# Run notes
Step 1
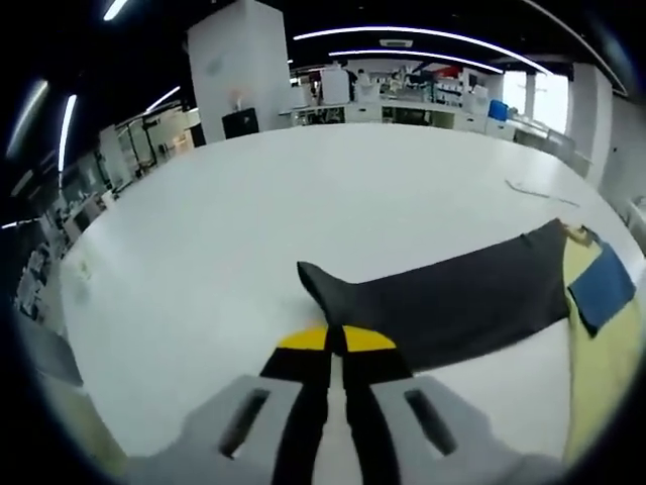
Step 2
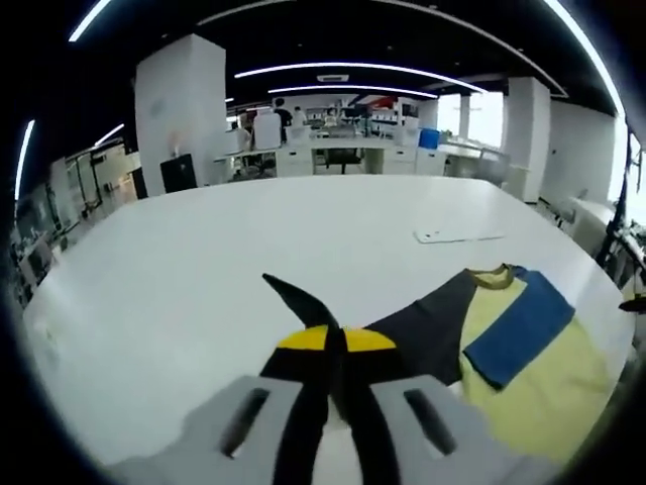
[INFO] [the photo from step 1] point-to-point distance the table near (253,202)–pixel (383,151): 36.3 centimetres
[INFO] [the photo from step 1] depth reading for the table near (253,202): 39.1 centimetres
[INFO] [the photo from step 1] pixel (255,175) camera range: 50.2 centimetres
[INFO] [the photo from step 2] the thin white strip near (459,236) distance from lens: 47.4 centimetres
